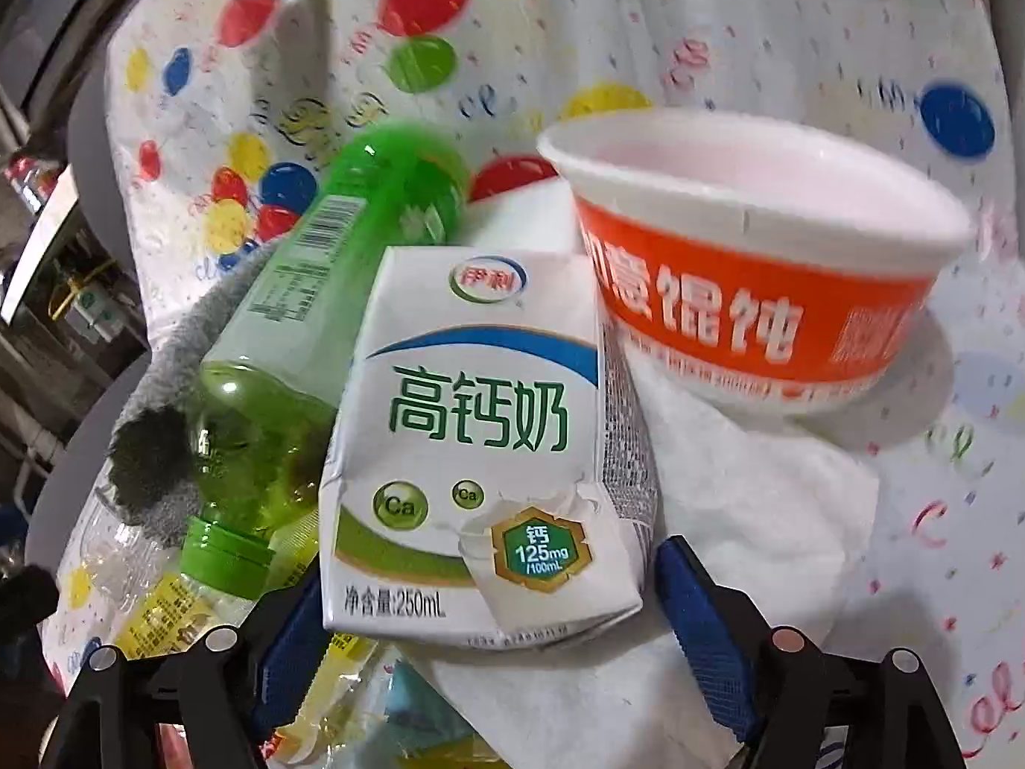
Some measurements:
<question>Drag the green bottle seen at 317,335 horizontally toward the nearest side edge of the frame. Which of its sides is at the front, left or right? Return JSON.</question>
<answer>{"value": "left"}</answer>
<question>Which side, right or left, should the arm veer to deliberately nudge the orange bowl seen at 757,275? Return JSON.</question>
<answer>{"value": "right"}</answer>
